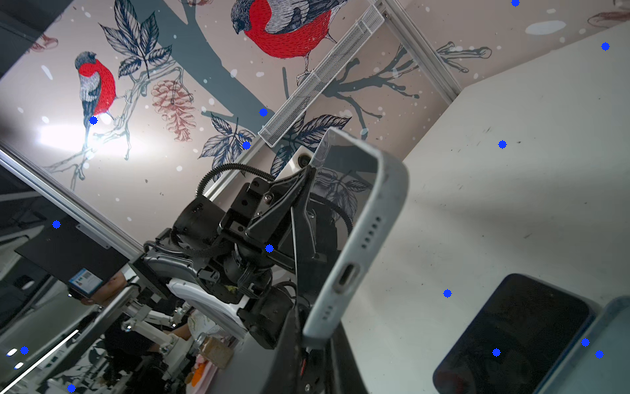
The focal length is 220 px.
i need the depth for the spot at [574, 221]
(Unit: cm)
24.6 cm.
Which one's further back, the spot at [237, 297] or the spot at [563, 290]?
The spot at [237, 297].
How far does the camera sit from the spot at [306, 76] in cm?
69.1 cm.
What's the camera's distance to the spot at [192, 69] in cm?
64.0 cm.
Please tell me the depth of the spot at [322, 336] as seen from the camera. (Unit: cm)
8.1 cm.
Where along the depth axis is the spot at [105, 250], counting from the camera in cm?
74.3 cm.
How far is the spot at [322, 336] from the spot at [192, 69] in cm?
77.1 cm.
